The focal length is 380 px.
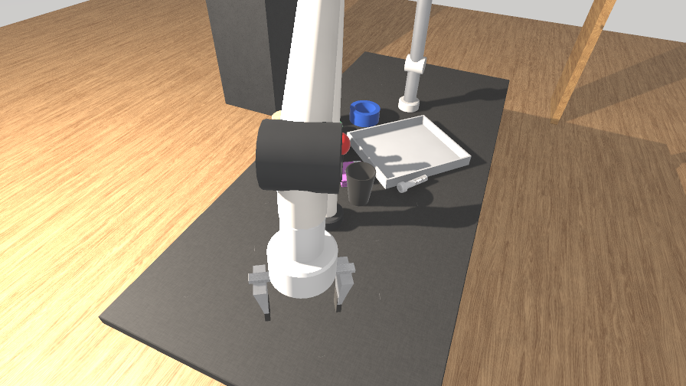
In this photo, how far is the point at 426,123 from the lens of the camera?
1.359 meters

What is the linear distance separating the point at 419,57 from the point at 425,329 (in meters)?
0.922

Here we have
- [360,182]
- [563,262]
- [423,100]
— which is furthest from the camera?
[563,262]

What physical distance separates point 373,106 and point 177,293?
0.907 meters

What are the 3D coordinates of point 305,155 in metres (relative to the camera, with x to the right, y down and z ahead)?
(-0.031, -0.031, 0.318)

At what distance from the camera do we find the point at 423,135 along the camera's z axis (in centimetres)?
132.6

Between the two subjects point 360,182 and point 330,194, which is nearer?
point 330,194

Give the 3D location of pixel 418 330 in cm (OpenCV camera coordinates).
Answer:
(15.7, 28.5, 78.9)

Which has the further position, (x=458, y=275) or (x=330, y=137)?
(x=458, y=275)

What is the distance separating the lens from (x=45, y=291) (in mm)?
1674

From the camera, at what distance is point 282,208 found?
1.210 feet

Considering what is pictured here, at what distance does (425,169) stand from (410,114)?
376 millimetres

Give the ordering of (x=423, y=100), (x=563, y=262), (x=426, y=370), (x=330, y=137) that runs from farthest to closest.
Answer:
1. (x=563, y=262)
2. (x=423, y=100)
3. (x=426, y=370)
4. (x=330, y=137)

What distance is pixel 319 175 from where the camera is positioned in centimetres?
32.3

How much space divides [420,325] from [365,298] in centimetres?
13.0

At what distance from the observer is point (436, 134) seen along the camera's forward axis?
132.5 centimetres

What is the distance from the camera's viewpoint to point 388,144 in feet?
4.203

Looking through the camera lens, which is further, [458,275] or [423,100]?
[423,100]

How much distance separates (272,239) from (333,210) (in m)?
0.534

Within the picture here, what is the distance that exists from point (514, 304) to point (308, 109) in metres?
1.677

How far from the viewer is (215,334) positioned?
30.28 inches

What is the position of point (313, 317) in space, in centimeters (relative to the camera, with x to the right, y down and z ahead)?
(-6.2, 26.3, 80.4)

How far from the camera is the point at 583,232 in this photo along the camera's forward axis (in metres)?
2.043
